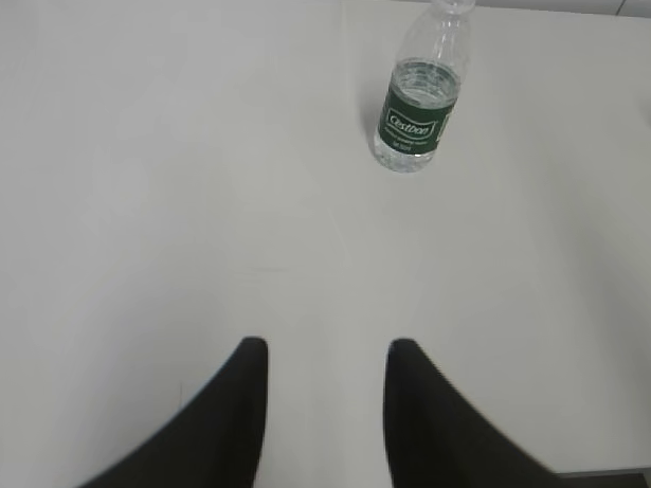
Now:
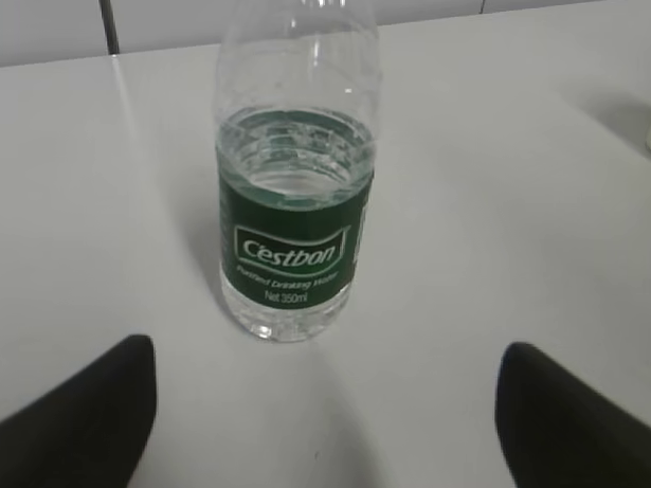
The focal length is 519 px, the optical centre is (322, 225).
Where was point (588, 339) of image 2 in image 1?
[544, 217]
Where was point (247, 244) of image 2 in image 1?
[392, 117]
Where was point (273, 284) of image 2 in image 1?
[397, 138]
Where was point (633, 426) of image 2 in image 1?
on the gripper
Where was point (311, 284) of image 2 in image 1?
[414, 143]
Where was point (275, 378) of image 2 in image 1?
[386, 183]
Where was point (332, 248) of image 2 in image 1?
[427, 129]
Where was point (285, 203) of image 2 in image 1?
[413, 103]
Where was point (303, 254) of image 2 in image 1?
[414, 127]
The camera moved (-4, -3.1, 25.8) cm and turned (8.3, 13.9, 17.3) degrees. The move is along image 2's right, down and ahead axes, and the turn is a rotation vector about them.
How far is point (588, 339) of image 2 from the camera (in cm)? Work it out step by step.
In image 1: (544, 217)
Lens distortion: small
Without the rotation = (544, 217) rotated by (-8.3, -13.9, -17.3) degrees = (408, 246)
Parallax in x = 408 - 588 = -180 px
Pixels from centre = 408 - 322 = 86 px
Depth = (focal length × move right - pixels from centre × move ahead) / parallax = (519 × (-4) - 86 × 25.8) / (-180) = (-2076 - 2218.8) / (-180) = -4294.8 / (-180) = 23.9 cm
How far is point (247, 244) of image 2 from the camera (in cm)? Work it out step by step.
In image 1: (392, 117)
Lens distortion: small
Without the rotation = (392, 117) rotated by (-8.3, -13.9, -17.3) degrees = (243, 196)
Parallax in y = 196 - 244 = -48 px
Pixels from centre = 196 - 225 = -29 px
Depth = (focal length × move down - pixels from centre × move ahead) / parallax = (519 × (-3.1) - (-29) × 25.8) / (-48) = (-1608.9 - (-748.2)) / (-48) = -860.7 / (-48) = 17.9 cm
